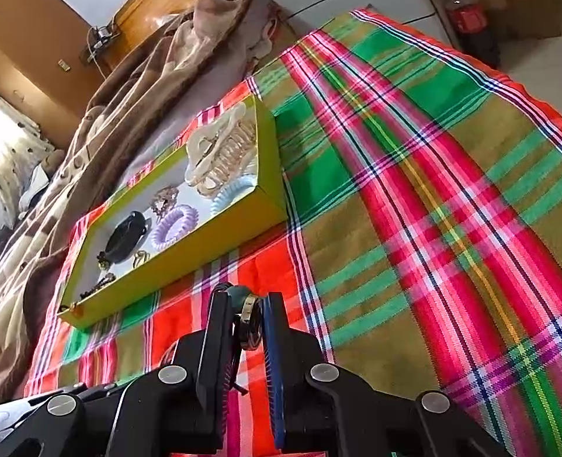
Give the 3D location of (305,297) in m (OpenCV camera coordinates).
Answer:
(0.014, 0.038, 0.195)

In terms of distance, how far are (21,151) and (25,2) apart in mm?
1145

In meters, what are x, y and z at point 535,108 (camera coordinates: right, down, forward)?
(0.144, -0.063, 0.156)

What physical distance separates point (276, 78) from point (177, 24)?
98.4cm

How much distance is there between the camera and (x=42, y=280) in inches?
23.07

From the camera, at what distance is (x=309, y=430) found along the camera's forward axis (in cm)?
6.6

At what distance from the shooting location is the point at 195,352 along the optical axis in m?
0.088

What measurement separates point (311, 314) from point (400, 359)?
0.190 feet

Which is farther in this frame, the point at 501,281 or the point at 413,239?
the point at 413,239

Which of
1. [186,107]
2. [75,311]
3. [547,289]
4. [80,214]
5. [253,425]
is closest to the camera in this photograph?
[547,289]

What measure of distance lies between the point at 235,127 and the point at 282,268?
14.4cm

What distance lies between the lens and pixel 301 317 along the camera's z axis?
190 mm

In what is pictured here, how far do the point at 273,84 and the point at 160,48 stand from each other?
978mm

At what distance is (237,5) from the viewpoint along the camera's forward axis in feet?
2.757

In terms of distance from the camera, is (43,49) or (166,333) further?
(43,49)

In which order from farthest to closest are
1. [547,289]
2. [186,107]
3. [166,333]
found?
[186,107], [166,333], [547,289]

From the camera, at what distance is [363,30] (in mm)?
331

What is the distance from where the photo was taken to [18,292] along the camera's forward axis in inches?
30.02

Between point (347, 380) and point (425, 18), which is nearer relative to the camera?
point (347, 380)

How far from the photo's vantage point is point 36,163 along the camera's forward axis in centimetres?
224.4

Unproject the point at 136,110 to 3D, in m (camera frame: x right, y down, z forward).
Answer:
(-0.327, -0.271, 0.745)

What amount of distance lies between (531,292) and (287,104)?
0.287m

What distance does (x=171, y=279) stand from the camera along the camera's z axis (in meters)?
0.280
